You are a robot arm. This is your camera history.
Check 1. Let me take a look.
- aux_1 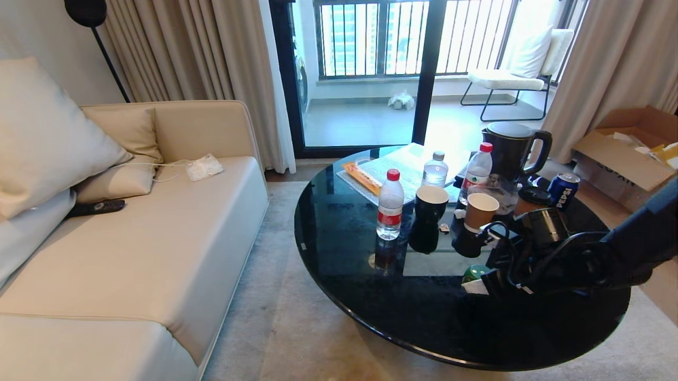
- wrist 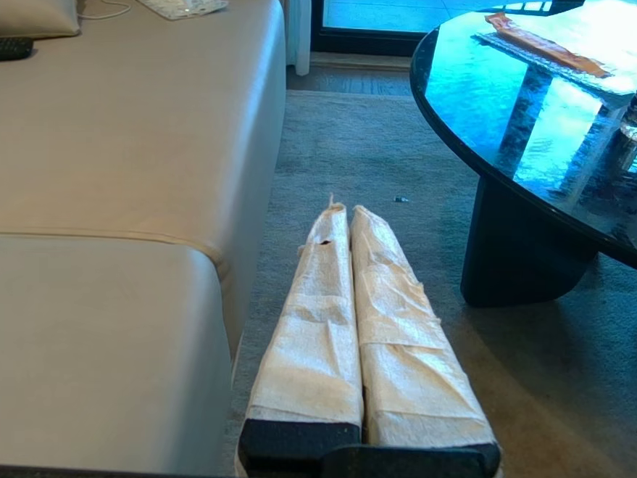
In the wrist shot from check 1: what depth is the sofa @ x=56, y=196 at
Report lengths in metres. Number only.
0.51
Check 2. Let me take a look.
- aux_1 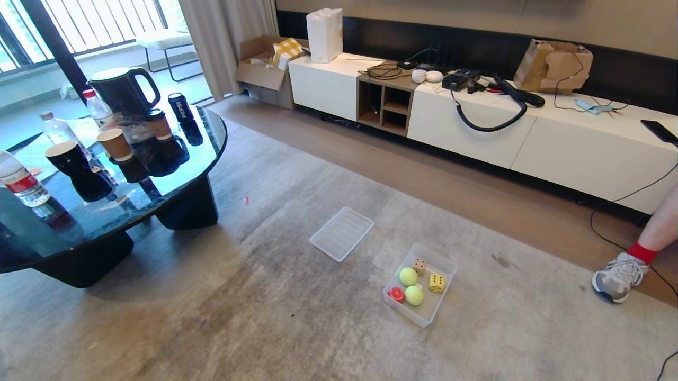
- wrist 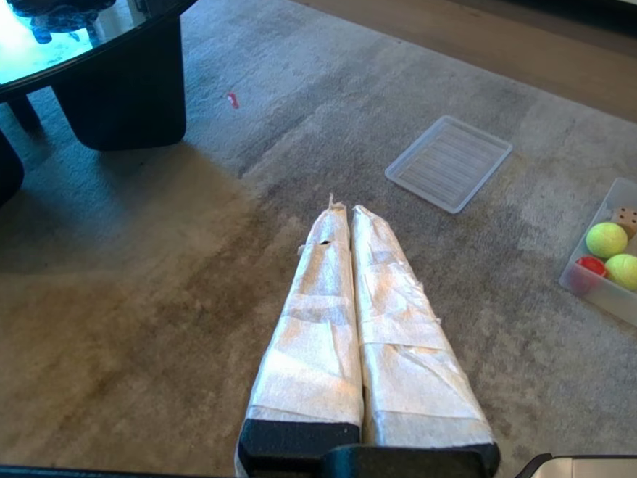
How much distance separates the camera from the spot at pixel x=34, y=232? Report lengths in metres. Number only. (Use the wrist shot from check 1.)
0.47
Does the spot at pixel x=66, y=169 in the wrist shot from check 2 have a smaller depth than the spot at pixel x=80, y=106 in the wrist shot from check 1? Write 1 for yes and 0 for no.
0
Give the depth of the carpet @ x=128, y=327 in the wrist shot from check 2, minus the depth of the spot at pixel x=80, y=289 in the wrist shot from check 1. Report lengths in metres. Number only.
0.39
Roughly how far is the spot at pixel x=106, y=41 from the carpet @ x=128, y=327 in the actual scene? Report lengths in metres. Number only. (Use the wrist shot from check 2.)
0.47
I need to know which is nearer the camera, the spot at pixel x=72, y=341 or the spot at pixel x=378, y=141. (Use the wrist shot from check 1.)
spot at pixel x=72, y=341
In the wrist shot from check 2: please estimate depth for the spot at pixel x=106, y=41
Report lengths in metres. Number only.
0.57
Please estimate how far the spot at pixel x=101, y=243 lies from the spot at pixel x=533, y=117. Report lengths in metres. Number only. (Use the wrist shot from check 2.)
1.05
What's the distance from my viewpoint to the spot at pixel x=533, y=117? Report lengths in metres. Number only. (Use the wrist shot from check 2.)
1.18
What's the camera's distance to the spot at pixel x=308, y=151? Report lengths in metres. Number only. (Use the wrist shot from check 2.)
1.09
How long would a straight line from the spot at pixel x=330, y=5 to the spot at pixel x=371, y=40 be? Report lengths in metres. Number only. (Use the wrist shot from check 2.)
0.26
